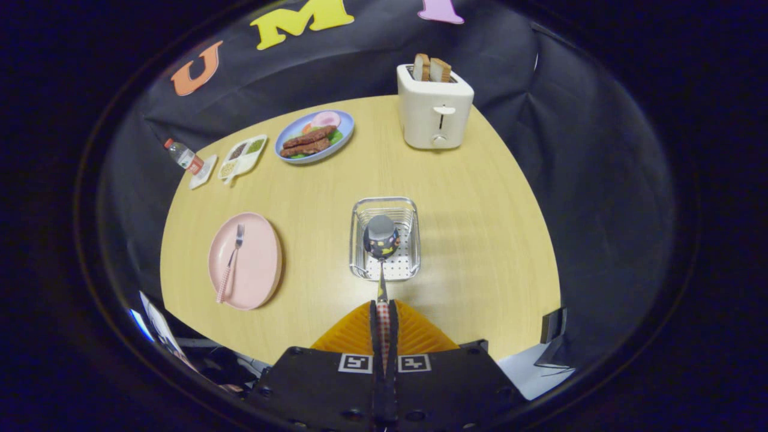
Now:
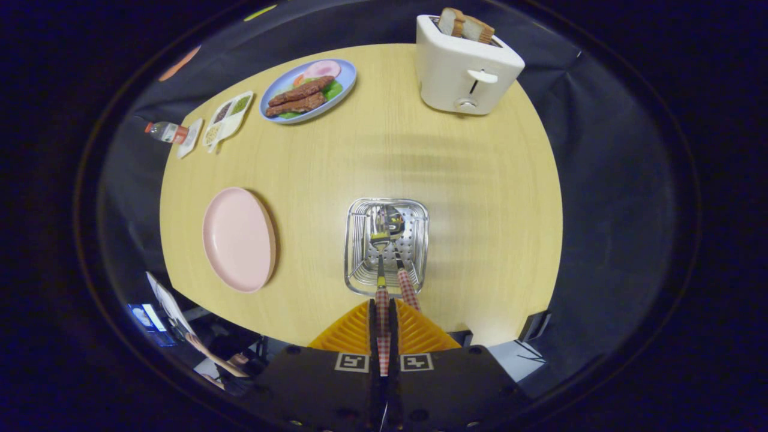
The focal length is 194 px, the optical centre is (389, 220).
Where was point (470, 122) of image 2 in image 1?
[445, 156]
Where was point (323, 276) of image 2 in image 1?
[325, 296]
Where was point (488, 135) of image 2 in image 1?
[462, 165]
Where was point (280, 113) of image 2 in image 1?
[292, 154]
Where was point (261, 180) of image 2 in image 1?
[273, 213]
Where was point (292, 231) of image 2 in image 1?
[298, 254]
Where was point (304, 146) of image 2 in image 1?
[312, 182]
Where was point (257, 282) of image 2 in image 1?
[257, 300]
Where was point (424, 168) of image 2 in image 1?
[412, 195]
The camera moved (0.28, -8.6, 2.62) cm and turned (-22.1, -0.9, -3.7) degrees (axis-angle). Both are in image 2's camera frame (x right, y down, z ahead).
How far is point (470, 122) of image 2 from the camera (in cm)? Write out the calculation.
Same point in image 1: (445, 156)
Lens distortion: too large to triangulate
Estimated depth ≈ 27.3 cm
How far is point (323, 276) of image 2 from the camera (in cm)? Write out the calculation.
Same point in image 1: (325, 296)
Lens distortion: too large to triangulate
Estimated depth ≈ 29.0 cm
